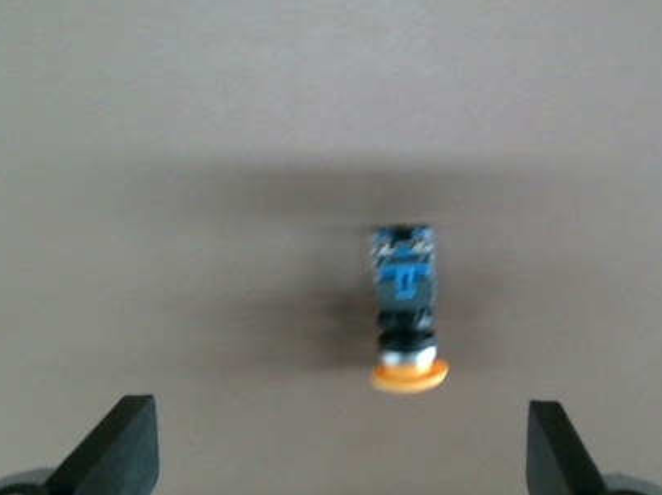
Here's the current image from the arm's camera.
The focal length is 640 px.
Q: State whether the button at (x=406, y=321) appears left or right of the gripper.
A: That's right.
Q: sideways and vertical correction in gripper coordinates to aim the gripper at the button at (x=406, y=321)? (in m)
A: You'd move 0.020 m right and 0.024 m down.
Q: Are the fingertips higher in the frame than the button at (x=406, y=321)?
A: No.
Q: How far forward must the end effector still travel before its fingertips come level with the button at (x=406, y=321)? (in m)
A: Estimated 0.147 m.
